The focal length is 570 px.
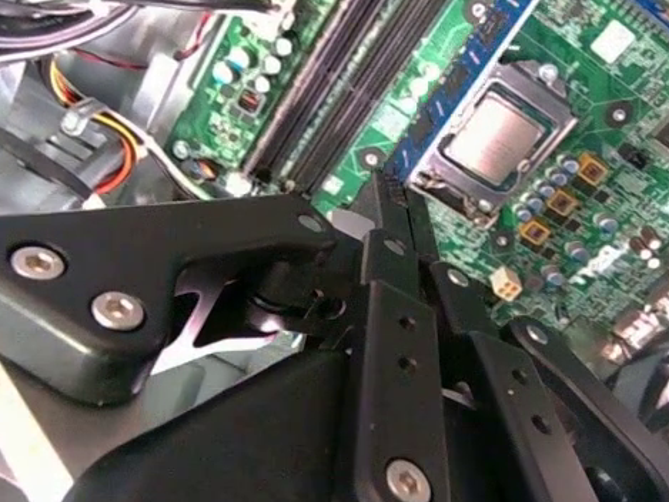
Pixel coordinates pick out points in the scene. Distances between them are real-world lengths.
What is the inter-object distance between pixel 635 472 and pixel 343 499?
6.1cm

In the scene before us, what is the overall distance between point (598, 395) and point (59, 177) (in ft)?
0.580

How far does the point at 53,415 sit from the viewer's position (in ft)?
0.231

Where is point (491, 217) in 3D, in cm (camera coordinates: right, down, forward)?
(7.2, -1.5, 25.9)

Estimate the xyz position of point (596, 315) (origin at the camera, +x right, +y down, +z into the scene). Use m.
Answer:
(0.136, 0.034, 0.290)

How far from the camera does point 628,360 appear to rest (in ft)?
0.783

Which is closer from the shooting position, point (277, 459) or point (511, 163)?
point (277, 459)

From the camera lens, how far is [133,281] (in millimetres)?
81

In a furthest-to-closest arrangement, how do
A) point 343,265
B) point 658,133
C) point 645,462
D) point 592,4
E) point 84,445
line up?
point 658,133, point 592,4, point 343,265, point 645,462, point 84,445

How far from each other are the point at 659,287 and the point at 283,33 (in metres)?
0.214

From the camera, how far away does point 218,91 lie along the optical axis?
0.241m

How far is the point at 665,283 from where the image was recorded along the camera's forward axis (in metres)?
0.271

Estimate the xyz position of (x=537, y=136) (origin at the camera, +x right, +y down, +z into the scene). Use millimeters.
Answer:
(85, -48, 235)

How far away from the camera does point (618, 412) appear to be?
0.350 feet

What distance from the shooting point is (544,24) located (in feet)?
0.712

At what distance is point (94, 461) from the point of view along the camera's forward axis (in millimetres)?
68

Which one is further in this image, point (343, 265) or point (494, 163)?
point (494, 163)

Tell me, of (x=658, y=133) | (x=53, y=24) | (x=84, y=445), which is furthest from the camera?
(x=658, y=133)

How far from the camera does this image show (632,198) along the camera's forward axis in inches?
10.00

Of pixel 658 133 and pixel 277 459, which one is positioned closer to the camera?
pixel 277 459

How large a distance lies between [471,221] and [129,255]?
203 millimetres

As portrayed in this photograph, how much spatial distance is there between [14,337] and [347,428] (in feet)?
0.143
